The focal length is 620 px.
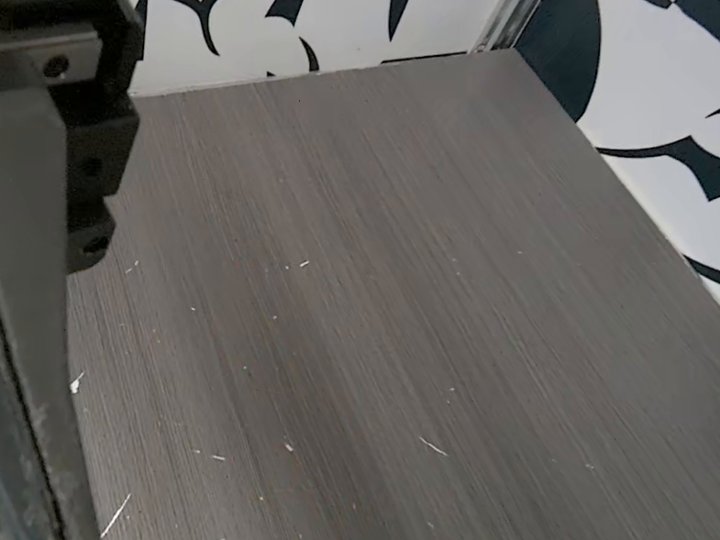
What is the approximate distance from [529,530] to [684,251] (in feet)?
1.24

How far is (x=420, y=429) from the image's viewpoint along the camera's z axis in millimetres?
547

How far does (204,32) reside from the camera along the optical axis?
0.74m

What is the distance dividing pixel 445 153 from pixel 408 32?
0.22 metres

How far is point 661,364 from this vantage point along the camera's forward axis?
2.225ft

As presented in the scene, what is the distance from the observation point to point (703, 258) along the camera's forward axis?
79.1 cm

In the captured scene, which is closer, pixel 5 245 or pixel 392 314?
pixel 5 245

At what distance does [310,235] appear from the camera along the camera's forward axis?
0.63 metres

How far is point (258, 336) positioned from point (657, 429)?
0.34 m

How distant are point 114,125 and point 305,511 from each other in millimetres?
391

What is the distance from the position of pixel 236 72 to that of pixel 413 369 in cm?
43.8

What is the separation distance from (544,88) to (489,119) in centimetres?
10.1

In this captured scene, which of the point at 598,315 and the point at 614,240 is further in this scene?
the point at 614,240

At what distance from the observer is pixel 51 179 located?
10.3 centimetres

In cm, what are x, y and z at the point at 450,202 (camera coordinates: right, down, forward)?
(8.0, -6.2, 72.1)

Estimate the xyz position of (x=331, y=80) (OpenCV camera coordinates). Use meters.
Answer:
(-0.042, -0.207, 0.782)

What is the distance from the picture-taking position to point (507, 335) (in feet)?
2.09

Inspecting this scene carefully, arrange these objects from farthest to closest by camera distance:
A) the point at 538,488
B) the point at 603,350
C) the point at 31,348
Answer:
the point at 603,350
the point at 538,488
the point at 31,348

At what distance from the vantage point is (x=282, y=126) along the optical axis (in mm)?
710

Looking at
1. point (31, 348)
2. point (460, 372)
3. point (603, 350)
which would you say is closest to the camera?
point (31, 348)

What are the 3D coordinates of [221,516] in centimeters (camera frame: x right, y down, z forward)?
(-9.8, 17.1, 44.0)

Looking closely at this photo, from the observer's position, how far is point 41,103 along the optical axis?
0.11 metres

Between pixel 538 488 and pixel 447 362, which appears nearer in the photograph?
pixel 538 488
